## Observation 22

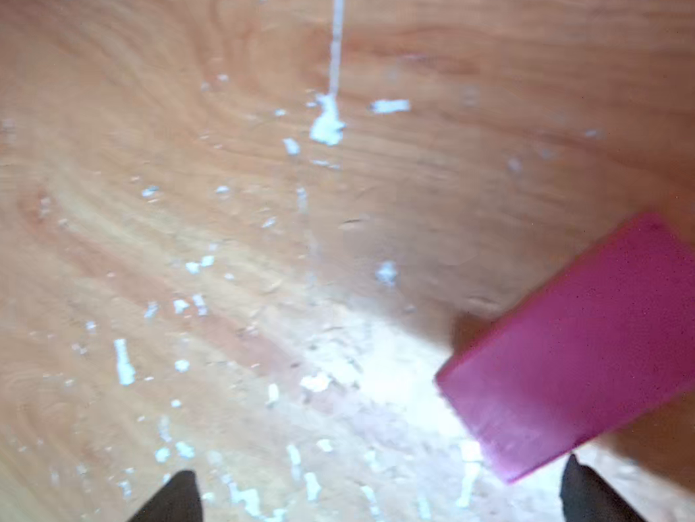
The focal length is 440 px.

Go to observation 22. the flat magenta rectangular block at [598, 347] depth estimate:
9.2 cm
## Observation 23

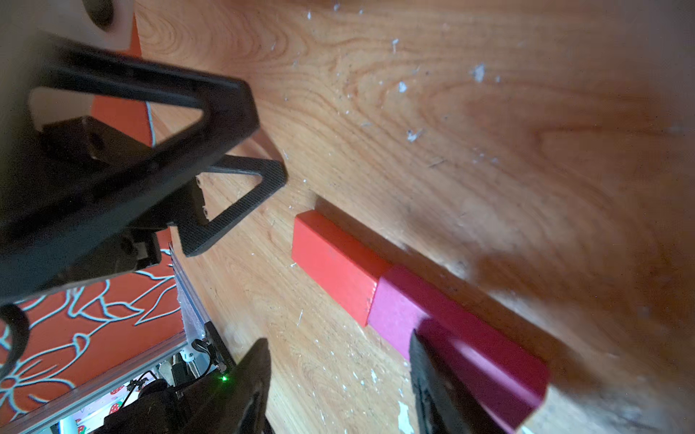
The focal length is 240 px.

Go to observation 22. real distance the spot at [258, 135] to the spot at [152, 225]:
6.4 cm
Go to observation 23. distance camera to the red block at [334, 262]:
12.6 cm
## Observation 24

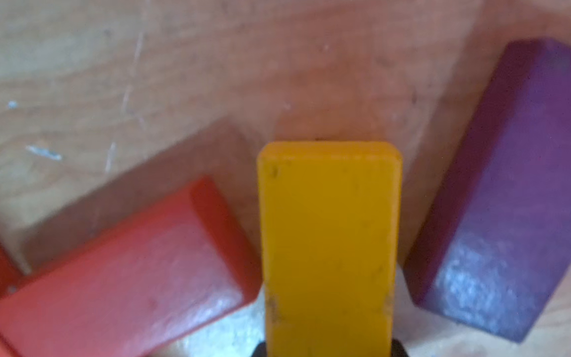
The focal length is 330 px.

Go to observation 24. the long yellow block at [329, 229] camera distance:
7.1 cm
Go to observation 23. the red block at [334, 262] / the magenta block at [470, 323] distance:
6.4 cm
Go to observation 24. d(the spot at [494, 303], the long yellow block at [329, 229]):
4.2 cm
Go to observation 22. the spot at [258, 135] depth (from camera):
14.8 cm
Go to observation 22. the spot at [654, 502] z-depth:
10.2 cm
